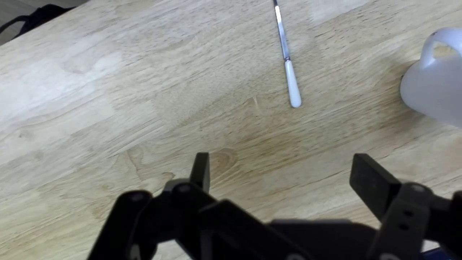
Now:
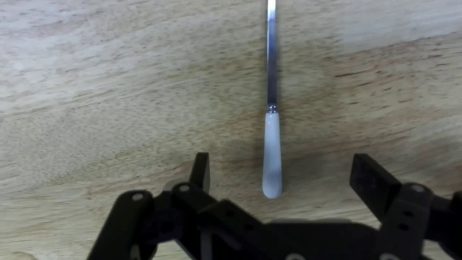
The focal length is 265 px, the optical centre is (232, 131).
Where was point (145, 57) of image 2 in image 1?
[222, 48]
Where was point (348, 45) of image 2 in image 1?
[317, 21]
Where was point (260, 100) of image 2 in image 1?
[280, 57]
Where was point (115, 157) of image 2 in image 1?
[212, 103]
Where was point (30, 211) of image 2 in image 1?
[170, 144]
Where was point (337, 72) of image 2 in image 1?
[315, 35]
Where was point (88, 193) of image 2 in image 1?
[200, 127]
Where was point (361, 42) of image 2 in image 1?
[323, 18]
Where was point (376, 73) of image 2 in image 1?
[334, 31]
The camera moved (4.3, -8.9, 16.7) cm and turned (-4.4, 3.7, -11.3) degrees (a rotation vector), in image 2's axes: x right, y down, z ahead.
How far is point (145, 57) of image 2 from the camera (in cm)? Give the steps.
Same point in image 1: (222, 48)
Lens distortion: small
With the camera's turn undone = (222, 48) rotated by (4.4, -3.7, 11.3) degrees = (223, 23)
Parallax in x = 223 − 145 = 78 px
Pixels from centre = 223 − 232 = -9 px
Depth = (focal length × move right − pixels from centre × move ahead) ÷ parallax = (265 × 4.3 − (-9) × 16.7) ÷ 78 = (1139.5 − (-150.3)) ÷ 78 = 1289.8 ÷ 78 = 16.5 cm
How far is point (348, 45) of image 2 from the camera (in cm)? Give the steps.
Same point in image 1: (317, 21)
Lens distortion: small
With the camera's turn undone = (317, 21) rotated by (4.4, -3.7, 11.3) degrees = (323, 17)
Parallax in y = 17 − 45 = -28 px
Pixels from centre = 17 − 131 = -114 px
Depth = (focal length × move down − pixels from centre × move ahead) ÷ parallax = (265 × (-8.9) − (-114) × 16.7) ÷ (-28) = (-2358.5 − (-1903.8)) ÷ (-28) = -454.7 ÷ (-28) = 16.2 cm
